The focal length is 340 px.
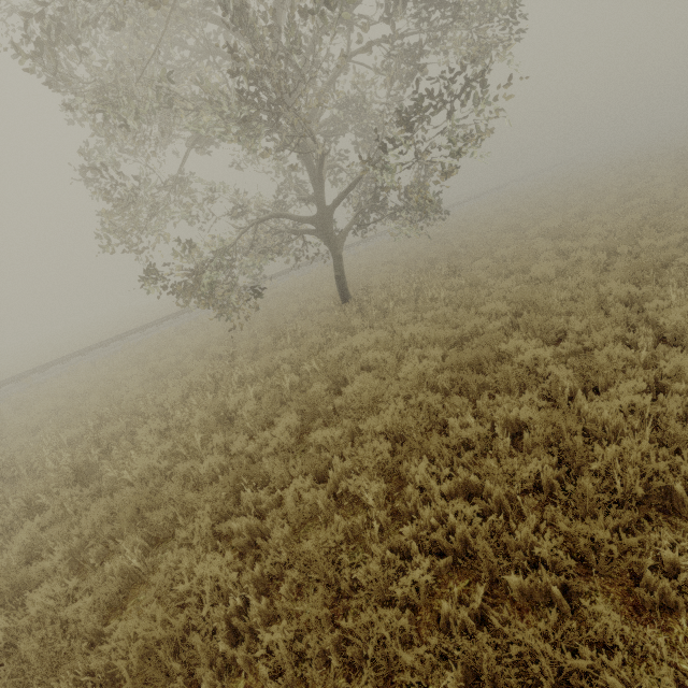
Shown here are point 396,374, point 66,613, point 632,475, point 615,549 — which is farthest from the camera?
point 396,374

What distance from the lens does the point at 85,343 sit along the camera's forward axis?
2805cm

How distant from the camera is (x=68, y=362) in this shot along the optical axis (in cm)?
1984

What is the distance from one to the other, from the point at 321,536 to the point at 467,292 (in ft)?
24.7

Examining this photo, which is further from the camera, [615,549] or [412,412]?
[412,412]

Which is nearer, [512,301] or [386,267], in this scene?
[512,301]

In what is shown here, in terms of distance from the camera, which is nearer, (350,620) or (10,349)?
(350,620)

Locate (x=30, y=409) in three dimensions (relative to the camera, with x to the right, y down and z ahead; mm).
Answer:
(-11942, 2478, 13109)

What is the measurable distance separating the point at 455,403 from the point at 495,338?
1950 mm

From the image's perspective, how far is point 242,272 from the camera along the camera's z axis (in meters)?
15.0

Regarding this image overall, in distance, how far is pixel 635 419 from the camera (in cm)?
425

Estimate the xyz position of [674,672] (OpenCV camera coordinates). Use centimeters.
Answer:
(235, 233, 244)

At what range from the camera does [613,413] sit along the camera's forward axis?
4.23 metres

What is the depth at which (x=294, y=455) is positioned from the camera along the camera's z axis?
19.7 feet

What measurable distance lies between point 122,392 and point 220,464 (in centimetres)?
778

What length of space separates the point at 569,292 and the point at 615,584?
6.94 m

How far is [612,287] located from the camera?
7477 millimetres

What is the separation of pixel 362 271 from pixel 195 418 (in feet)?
43.1

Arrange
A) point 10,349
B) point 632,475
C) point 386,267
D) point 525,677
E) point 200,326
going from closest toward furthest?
point 525,677 < point 632,475 < point 386,267 < point 200,326 < point 10,349

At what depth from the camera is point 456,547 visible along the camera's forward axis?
3541 millimetres

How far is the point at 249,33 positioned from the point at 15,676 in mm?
10437

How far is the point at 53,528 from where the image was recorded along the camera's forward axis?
5664 mm
